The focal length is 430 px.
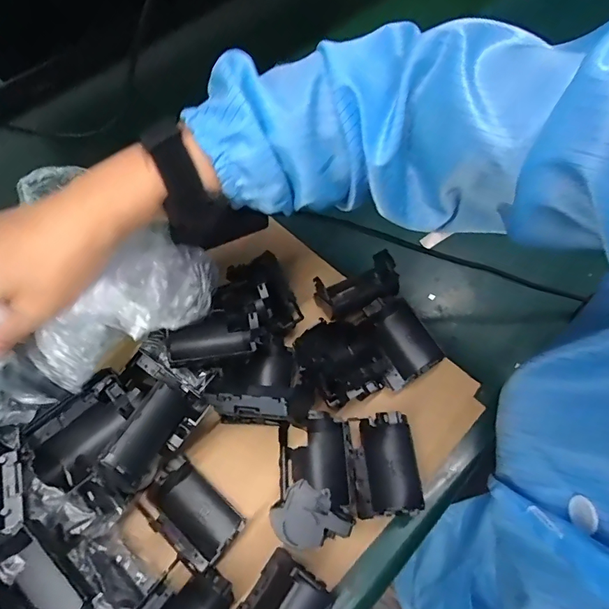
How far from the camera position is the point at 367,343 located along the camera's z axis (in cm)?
37.9

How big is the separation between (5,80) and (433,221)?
1.778ft

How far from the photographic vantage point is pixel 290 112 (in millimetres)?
235

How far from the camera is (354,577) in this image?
32.6cm

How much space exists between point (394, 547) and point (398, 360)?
5.75 inches

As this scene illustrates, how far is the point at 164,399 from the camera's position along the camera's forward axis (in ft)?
0.964

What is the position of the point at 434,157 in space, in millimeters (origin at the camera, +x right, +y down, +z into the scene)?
(74, -84, 247)

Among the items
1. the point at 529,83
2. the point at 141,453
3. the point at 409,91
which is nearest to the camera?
the point at 529,83

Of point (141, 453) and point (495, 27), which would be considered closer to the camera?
point (495, 27)

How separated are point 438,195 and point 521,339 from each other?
202 mm

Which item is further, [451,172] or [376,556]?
[376,556]

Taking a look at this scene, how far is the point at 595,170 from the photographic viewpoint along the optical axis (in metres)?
0.183

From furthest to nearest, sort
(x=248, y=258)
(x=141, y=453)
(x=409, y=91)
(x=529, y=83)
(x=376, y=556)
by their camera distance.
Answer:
(x=248, y=258) → (x=376, y=556) → (x=141, y=453) → (x=409, y=91) → (x=529, y=83)

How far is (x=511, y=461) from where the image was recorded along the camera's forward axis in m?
0.294

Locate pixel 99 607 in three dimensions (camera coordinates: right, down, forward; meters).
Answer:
(-0.128, 0.190, 0.270)

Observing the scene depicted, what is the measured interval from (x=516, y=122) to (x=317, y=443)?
26.1 centimetres

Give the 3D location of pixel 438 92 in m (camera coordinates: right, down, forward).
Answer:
(0.072, -0.114, 0.232)

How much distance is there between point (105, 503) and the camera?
0.305m

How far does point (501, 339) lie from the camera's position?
40.8 cm

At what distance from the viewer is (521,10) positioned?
754 mm

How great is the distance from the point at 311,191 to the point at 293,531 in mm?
215

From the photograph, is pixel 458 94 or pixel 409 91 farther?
pixel 409 91

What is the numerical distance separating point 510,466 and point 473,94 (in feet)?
0.774
